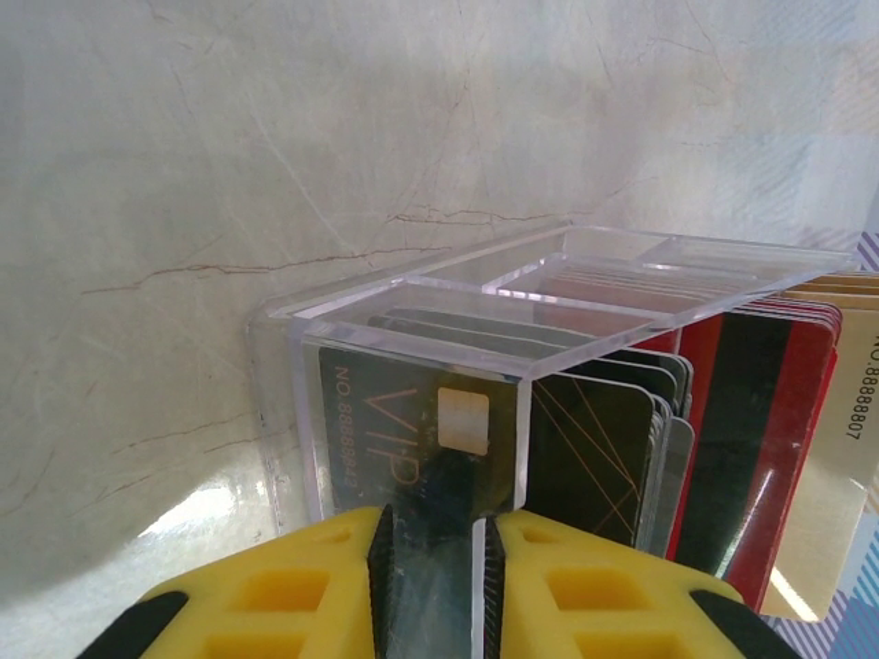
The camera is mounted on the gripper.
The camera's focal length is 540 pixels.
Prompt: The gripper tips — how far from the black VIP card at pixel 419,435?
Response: 0.020 m

